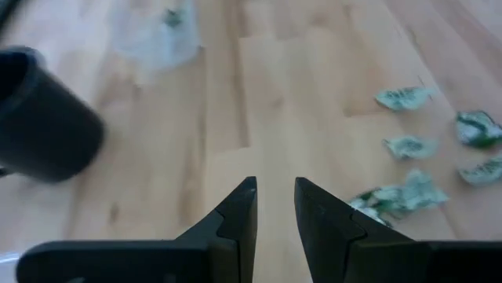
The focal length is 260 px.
the black mug L-R distance from jaws:
left 18.1cm
the black mug forward offset from the jaw tips along the gripper's axis:
10.7cm
